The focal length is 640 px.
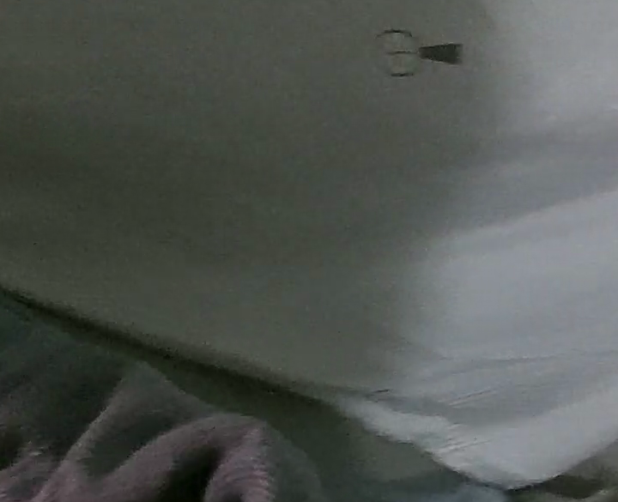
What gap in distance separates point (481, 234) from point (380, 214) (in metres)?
0.09

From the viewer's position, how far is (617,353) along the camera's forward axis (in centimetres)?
62.3

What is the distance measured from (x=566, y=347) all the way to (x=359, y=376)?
217 millimetres

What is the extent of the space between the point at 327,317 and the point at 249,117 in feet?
0.58

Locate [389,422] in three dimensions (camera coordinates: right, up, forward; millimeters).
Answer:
(77, -161, 591)

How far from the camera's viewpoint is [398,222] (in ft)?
1.53

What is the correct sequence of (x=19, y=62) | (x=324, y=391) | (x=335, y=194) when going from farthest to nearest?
(x=324, y=391) > (x=335, y=194) > (x=19, y=62)

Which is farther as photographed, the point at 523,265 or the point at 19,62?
the point at 523,265

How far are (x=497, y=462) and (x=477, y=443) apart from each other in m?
0.05

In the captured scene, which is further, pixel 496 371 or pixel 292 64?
pixel 496 371

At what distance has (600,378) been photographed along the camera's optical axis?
2.107 ft

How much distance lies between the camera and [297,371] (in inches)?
20.63

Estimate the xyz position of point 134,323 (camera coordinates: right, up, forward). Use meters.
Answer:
(-0.127, -0.051, 0.456)

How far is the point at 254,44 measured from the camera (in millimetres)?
370

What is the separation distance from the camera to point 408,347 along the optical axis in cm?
53.8

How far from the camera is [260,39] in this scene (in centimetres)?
37.0

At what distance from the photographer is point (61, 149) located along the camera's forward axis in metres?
0.37

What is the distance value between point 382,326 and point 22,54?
33.8 cm

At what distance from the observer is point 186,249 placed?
0.43 metres

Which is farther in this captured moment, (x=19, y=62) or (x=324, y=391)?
(x=324, y=391)

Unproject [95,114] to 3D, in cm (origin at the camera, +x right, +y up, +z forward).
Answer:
(-12.5, 8.6, 36.7)

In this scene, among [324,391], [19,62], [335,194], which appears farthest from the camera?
[324,391]

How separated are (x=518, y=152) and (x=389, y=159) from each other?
10.3 centimetres
